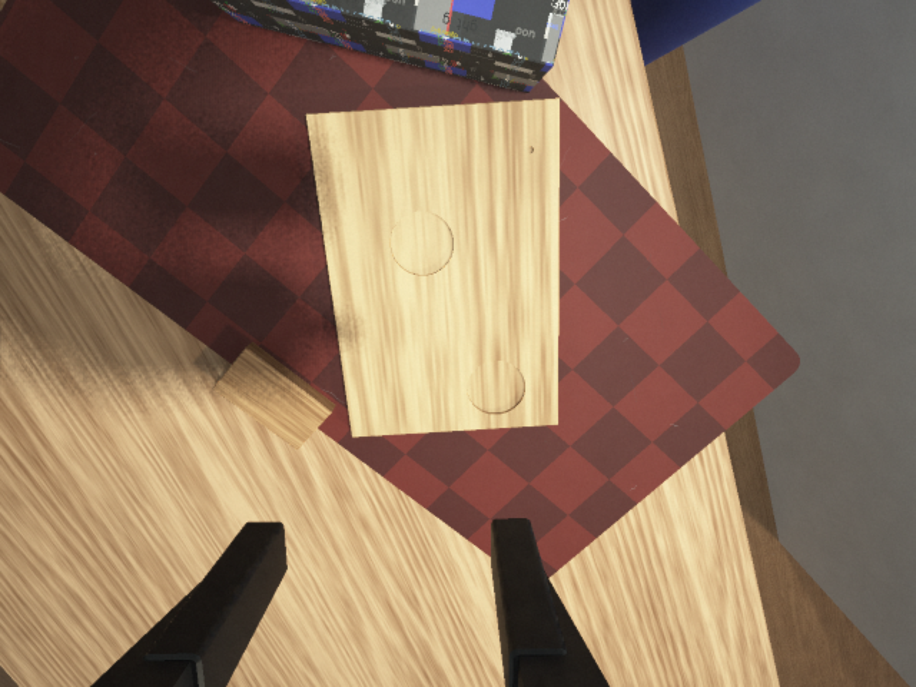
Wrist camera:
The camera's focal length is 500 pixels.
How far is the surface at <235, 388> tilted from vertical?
about 90°
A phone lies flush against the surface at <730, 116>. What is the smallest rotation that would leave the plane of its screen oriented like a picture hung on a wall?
about 0°
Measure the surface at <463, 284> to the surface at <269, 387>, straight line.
about 154 mm
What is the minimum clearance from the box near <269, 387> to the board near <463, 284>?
about 11 mm
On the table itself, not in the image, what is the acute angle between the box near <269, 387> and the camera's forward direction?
about 45°
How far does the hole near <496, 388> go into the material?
about 3 mm
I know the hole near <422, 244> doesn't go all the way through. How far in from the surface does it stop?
about 4 mm
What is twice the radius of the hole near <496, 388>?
about 42 mm
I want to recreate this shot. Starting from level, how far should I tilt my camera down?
about 71°
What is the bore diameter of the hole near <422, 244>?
about 42 mm
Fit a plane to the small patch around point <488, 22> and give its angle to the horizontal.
about 0°
